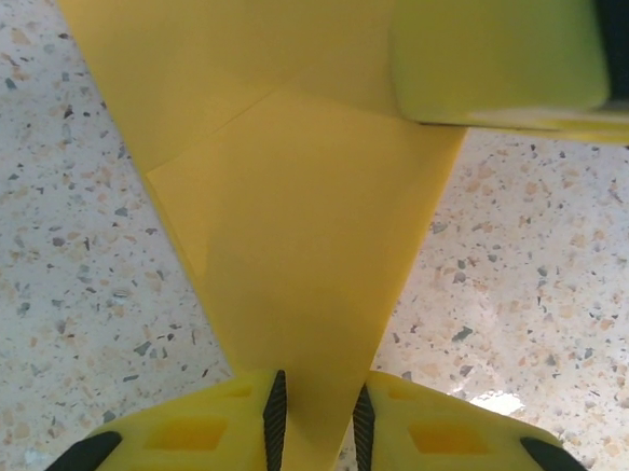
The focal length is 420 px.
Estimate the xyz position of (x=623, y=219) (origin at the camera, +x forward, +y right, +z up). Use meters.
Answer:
(0.113, 0.084, 0.004)

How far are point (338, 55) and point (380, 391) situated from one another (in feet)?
0.25

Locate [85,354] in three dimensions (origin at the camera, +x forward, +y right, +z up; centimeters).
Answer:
(10.0, -5.5, -2.9)

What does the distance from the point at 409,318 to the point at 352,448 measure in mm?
35

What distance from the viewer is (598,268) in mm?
112

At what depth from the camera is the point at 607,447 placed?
0.11 m

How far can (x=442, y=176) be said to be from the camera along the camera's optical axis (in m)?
0.11

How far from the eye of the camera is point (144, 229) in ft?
0.34

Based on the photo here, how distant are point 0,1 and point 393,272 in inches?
4.65

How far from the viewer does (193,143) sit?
10.3 cm

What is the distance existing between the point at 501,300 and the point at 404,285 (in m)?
0.03

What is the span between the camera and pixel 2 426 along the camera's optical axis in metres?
0.10

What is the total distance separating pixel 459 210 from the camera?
0.360 ft

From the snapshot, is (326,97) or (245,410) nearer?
(245,410)

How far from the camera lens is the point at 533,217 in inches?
4.38

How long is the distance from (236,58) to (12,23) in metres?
0.06

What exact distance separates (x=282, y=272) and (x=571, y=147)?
3.35 inches

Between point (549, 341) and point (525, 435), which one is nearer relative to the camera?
point (525, 435)

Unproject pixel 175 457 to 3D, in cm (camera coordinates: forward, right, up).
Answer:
(5.7, -1.9, -3.0)

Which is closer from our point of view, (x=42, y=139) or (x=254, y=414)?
(x=254, y=414)

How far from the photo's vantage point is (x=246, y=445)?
2.35 inches
